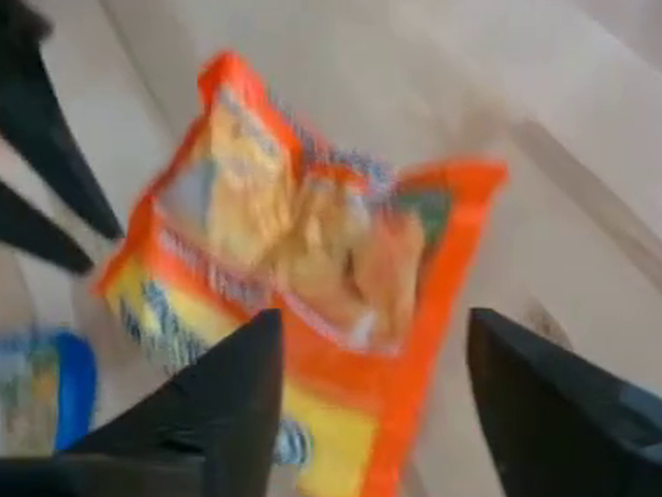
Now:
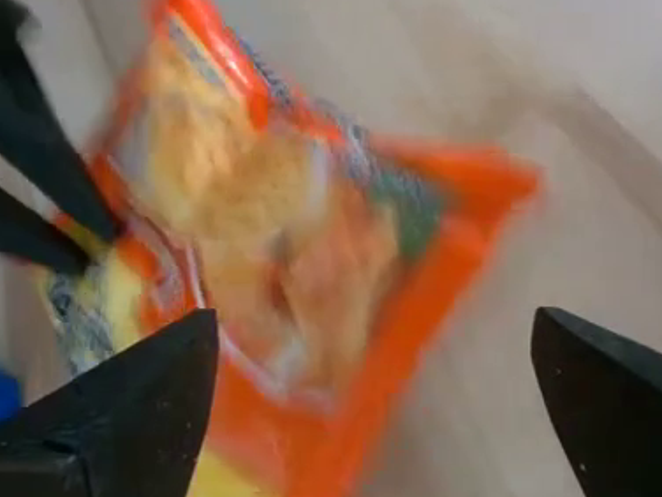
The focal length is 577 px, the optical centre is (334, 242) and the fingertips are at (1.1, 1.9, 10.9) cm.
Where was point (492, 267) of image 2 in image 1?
[483, 240]
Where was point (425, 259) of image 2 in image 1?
[443, 239]
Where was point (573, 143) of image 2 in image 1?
[524, 153]
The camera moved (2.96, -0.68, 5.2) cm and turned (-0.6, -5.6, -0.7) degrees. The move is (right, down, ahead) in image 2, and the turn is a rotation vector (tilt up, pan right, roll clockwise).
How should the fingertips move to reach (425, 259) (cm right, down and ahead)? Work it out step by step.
Match in image 1: (443, 239)
Lens distortion: small
Without the rotation = (443, 239) rotated by (0.6, 5.6, 0.7) degrees = (503, 235)
Parallax in x = 503 - 425 = 78 px
Pixels from centre = 503 - 334 = 169 px
Depth = (focal length · move right - pixels from centre · move ahead) / parallax = (577 · 2.96 - 169 · 5.2) / 78 = (1707.92 - 878.8) / 78 = 829.12 / 78 = 10.6 cm
Right of the camera = (x - centre x) · depth / focal length = (425 - 334) · 10.6 / 577 = 1.7 cm
Down from the camera = (y - centre y) · depth / focal length = (259 - 242) · 10.6 / 577 = 0.3 cm
From the fingertips = (right, down, depth) - fingertips = (1.7, 0.3, 10.6) - (1.1, 1.9, 10.9) = (0.6, -1.6, -0.3) cm
Between the fingers? maybe
